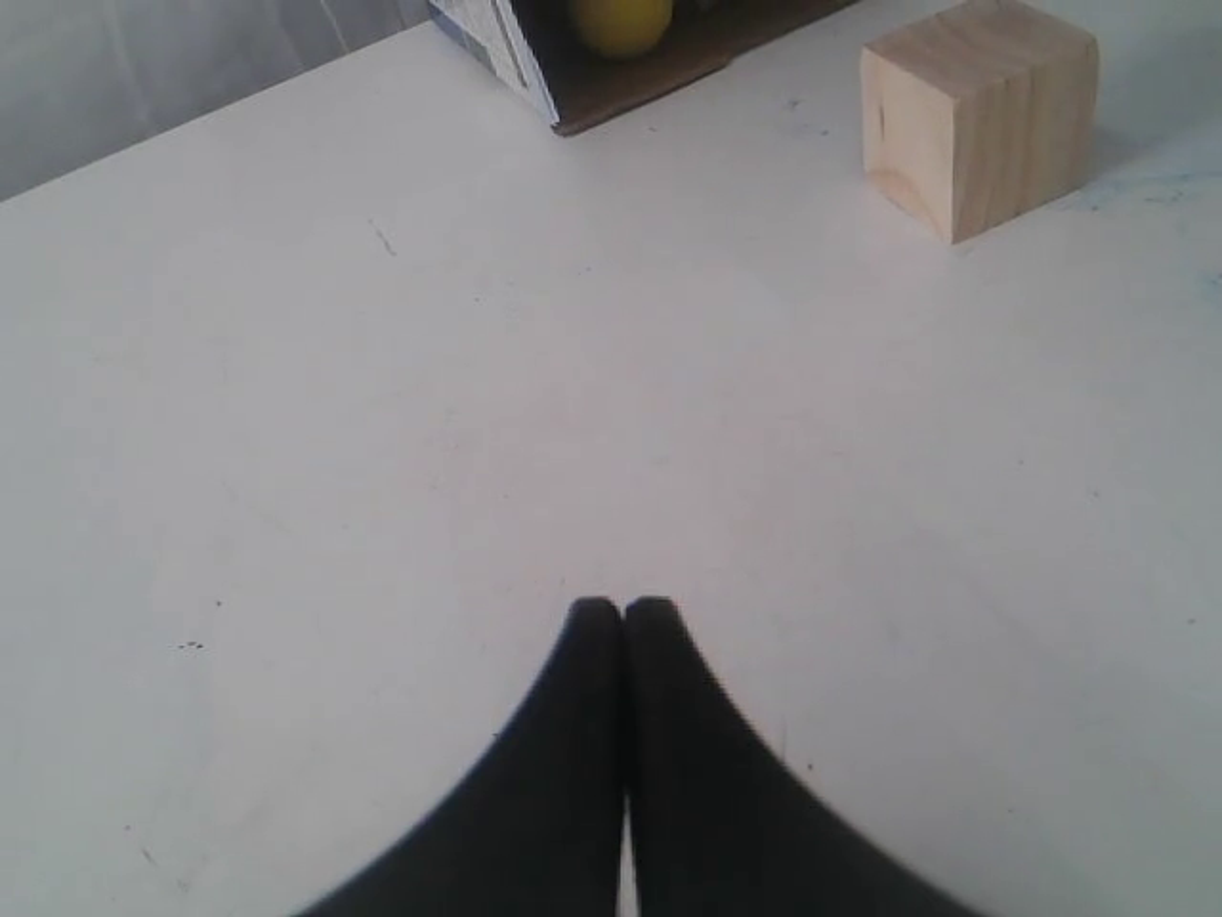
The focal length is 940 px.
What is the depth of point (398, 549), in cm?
31.7
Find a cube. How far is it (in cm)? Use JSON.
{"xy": [978, 94], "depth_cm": 32.3}
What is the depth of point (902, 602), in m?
0.260
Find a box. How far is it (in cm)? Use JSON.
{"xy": [524, 39], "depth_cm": 45.1}
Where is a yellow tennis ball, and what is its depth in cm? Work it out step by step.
Position in the image: (631, 37)
Edges: (575, 29), (665, 29)
Size in the image = 665 - 575 = 90 px
Physical size ≈ 4.9 cm
Distance = focal length × physical size / size in the image = 940 × 4.9 / 90 = 51.2 cm
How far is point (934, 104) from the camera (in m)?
0.332
